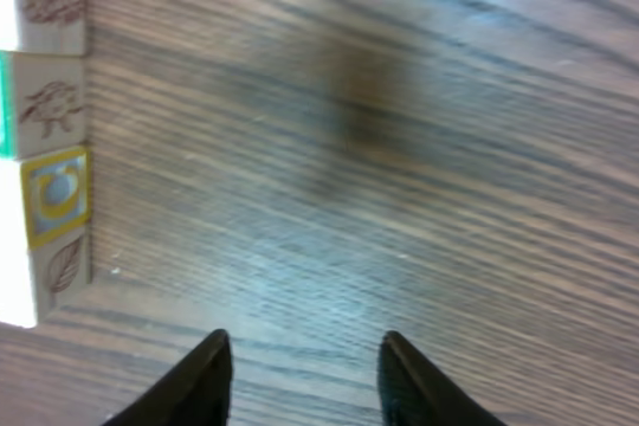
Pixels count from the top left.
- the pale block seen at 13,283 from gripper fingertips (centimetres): 10.0
